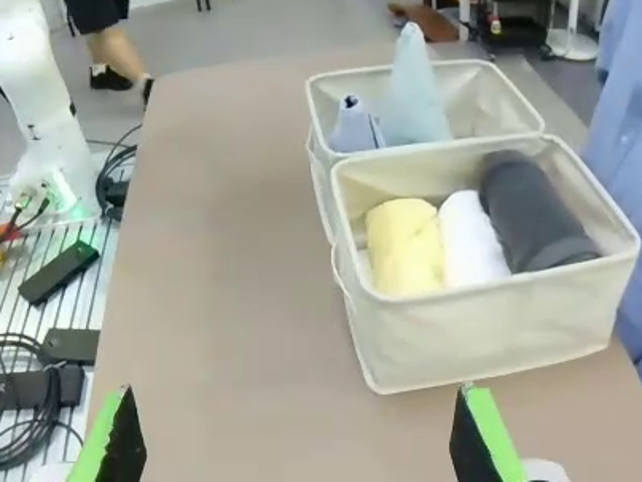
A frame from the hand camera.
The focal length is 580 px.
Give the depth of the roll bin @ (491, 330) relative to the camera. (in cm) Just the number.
52.0
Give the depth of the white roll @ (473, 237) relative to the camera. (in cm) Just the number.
61.5
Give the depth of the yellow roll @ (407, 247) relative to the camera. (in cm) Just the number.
61.0
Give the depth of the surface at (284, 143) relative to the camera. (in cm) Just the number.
93.0
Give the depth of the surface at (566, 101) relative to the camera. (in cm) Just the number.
267.6
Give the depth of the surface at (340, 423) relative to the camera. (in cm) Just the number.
55.3
